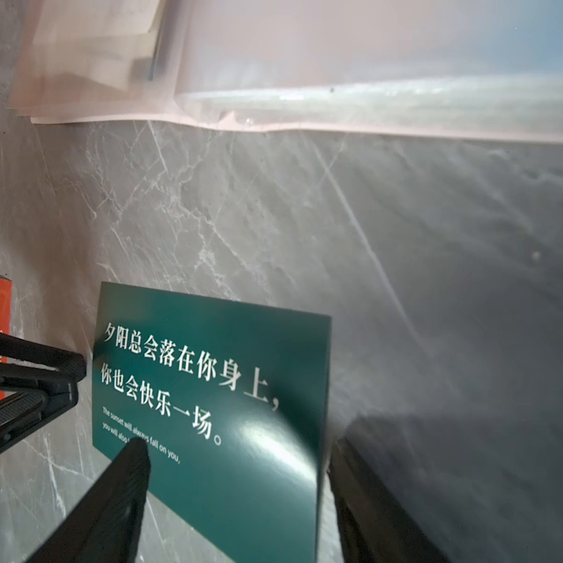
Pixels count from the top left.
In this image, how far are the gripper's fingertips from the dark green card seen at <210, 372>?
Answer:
41 mm
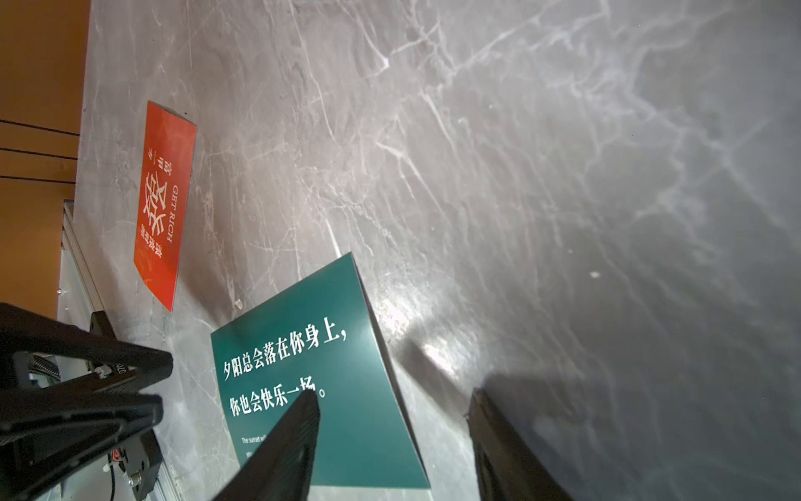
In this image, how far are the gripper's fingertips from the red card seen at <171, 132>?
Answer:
245 mm
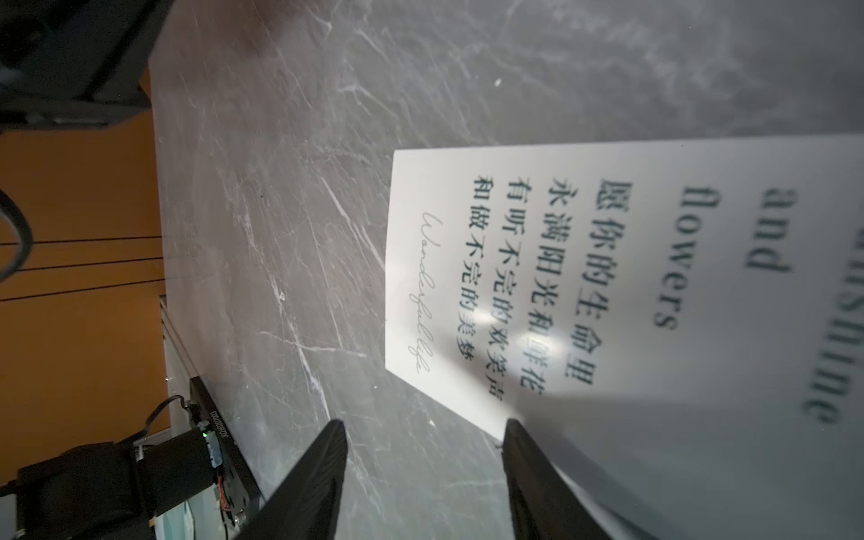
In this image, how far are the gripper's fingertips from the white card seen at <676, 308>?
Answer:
76 mm
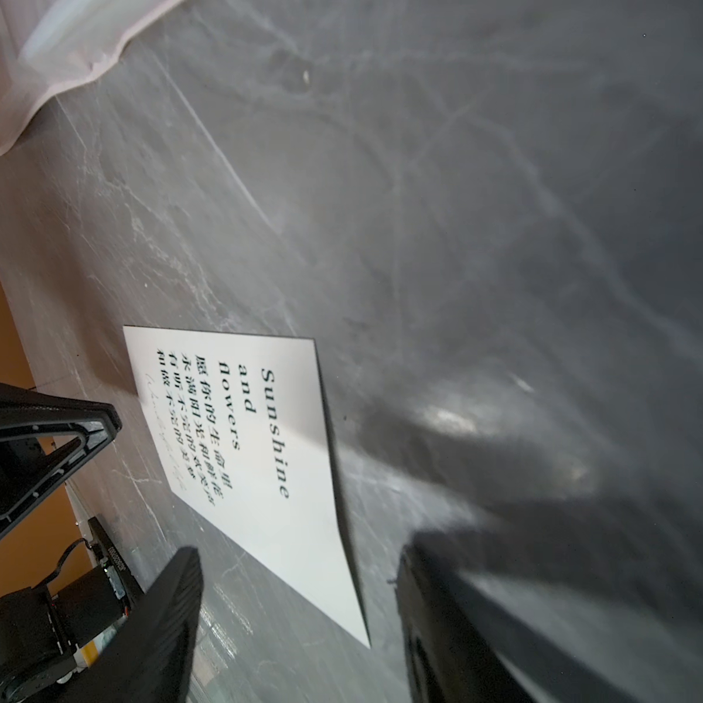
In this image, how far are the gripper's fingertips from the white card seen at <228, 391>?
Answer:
63 mm
